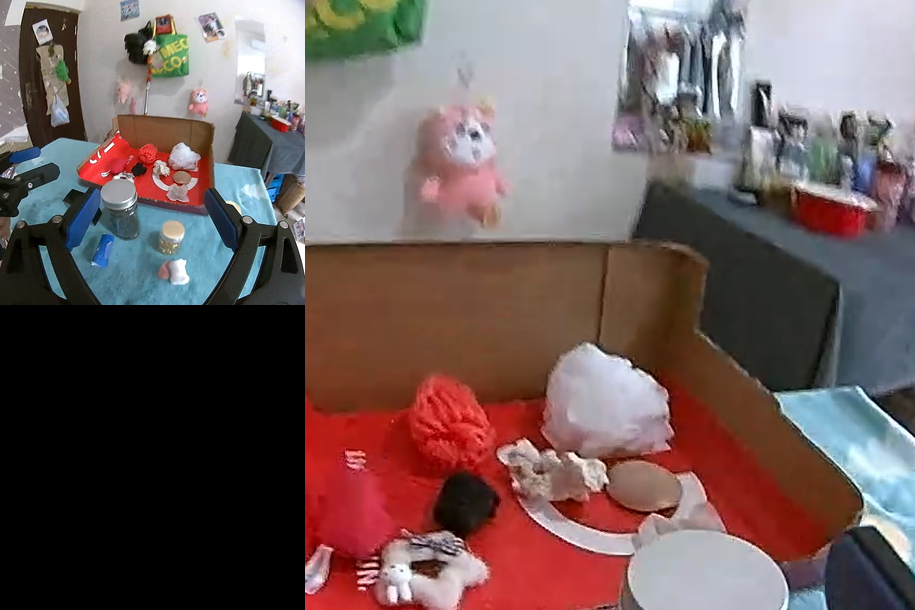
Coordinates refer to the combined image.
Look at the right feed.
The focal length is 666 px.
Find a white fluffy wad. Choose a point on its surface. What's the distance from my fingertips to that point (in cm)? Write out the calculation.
Where the fingertips would meet: at (548, 515), depth: about 13.1 cm
White fluffy wad: at (609, 404), depth: about 46.9 cm
Ahead = object depth - fingertip depth = 46.9 - 13.1 = 33.8 cm
Right of the fingertips: about 4.3 cm
Down from the fingertips: about 0.9 cm
Distance = sqrt(ahead^2 + right^2 + down^2) = sqrt(33.8^2 + 4.3^2 + 0.9^2) = 34.1 cm
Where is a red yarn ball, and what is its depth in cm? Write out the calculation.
Pixel: (448, 431)
Opposite edges: (415, 393), (482, 460)
Span in the image = sqrt((482 - 415)^2 + (460 - 393)^2) = 95 px
Real span: about 6.6 cm
Distance from the camera = focal length * real span / span in the image = 666 * 6.6 / 95 = 46.3 cm
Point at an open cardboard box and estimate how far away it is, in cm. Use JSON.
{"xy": [440, 307], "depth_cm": 50.1}
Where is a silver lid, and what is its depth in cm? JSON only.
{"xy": [705, 590], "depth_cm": 20.7}
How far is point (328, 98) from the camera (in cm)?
120.5
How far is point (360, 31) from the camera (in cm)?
101.7
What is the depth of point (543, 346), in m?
0.541
